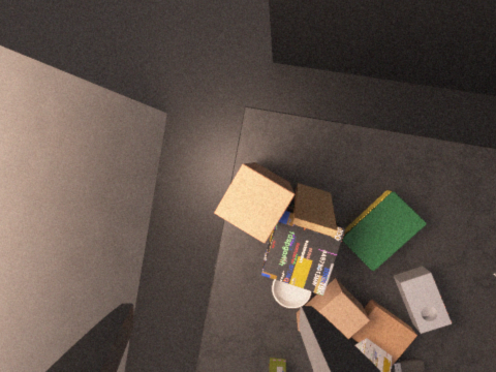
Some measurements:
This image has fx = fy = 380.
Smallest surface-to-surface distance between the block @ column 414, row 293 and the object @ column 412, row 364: 52 millimetres
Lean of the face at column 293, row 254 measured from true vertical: 90°
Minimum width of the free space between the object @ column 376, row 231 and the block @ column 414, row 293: 35 millimetres
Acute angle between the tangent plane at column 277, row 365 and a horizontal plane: 90°
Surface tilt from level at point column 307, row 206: 76°
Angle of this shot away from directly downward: 6°
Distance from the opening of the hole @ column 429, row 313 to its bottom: 17 millimetres
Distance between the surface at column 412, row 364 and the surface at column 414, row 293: 119 millimetres
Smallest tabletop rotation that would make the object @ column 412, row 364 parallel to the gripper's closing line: 11°
